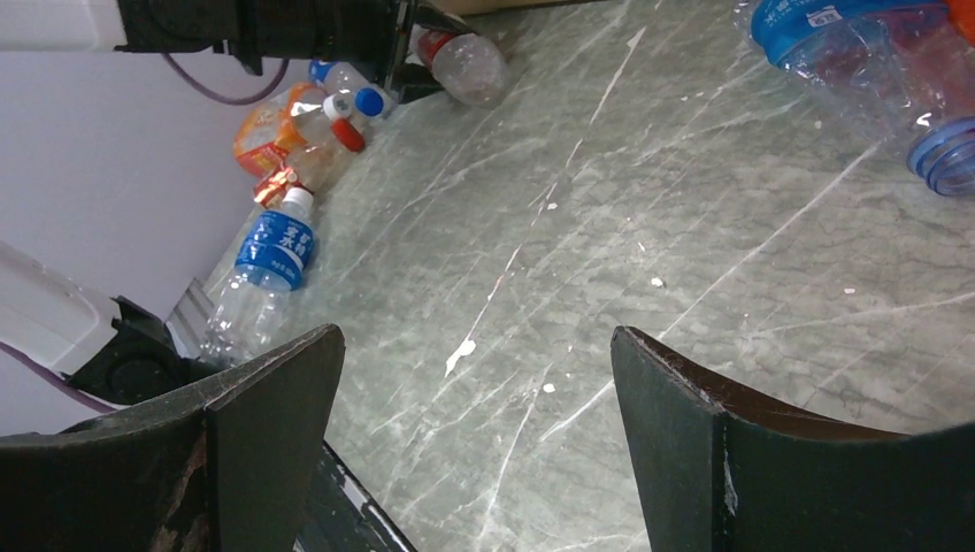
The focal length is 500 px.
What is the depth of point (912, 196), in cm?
24.8
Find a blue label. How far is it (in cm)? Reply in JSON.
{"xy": [278, 244], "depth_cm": 52.9}
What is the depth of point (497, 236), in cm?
40.6
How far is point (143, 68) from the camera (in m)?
0.616
